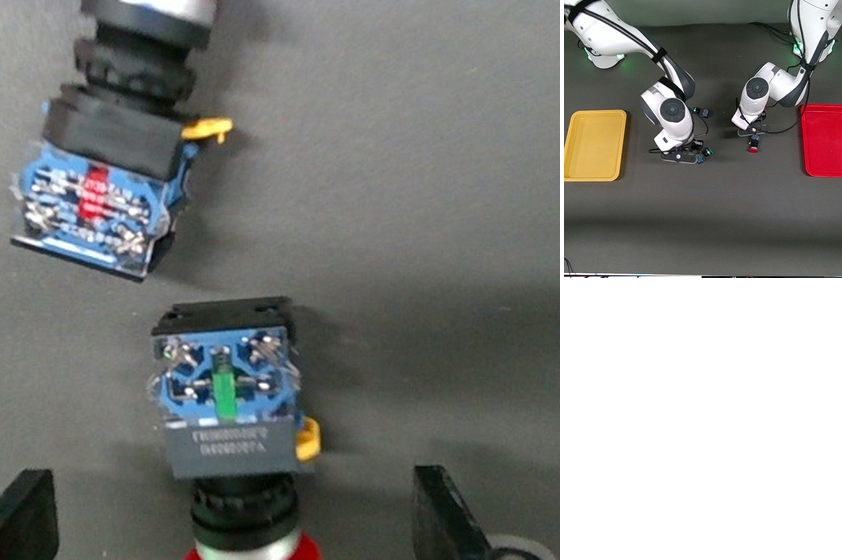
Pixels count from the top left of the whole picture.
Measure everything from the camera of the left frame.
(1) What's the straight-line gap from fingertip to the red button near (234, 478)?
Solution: 14 mm.
